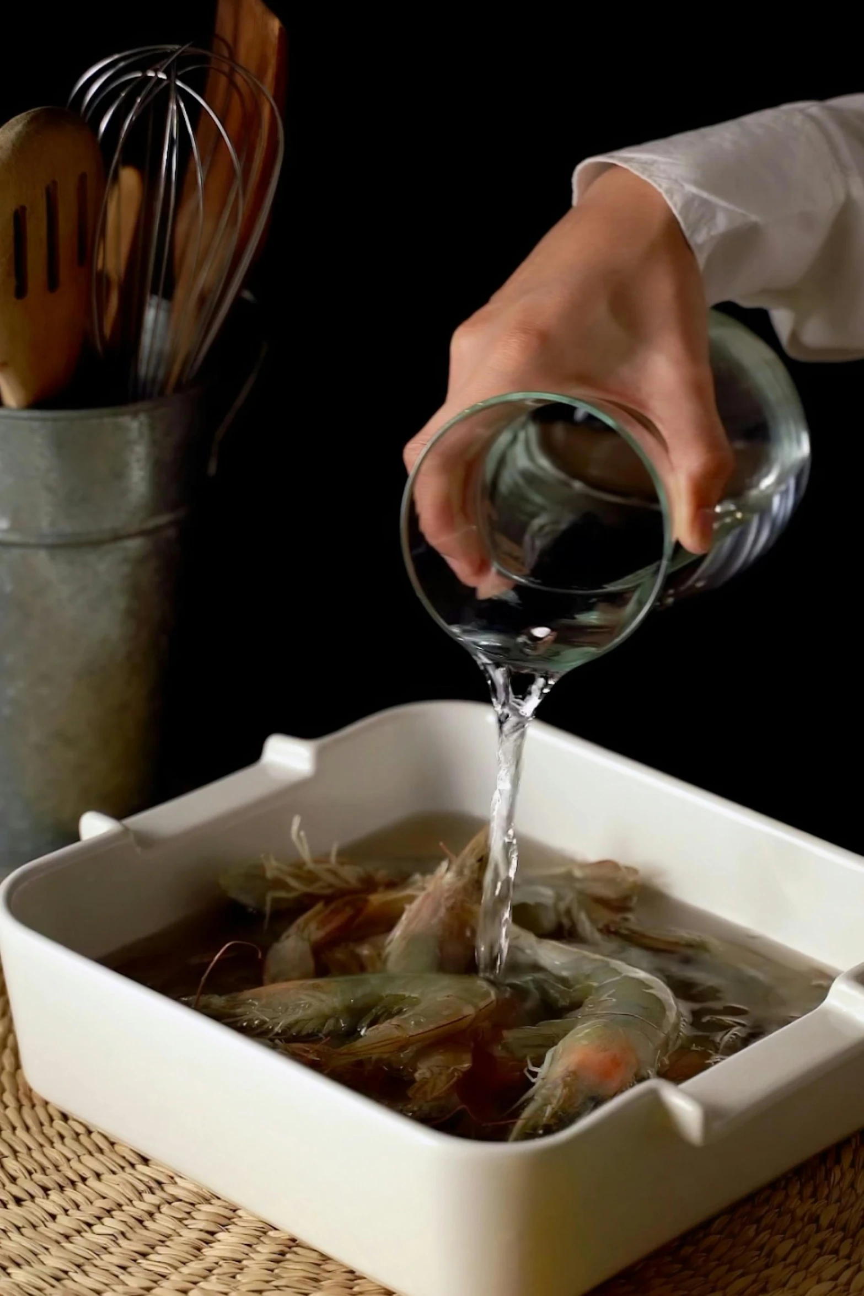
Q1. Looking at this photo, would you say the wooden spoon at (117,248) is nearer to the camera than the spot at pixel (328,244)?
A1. Yep.

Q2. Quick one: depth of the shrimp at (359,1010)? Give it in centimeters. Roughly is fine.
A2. 84 centimeters.

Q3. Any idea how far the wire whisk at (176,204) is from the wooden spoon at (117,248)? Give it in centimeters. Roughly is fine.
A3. 7 centimeters.

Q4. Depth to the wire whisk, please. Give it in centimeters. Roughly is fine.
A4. 105 centimeters.

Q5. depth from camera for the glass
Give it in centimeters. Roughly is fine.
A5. 91 centimeters.

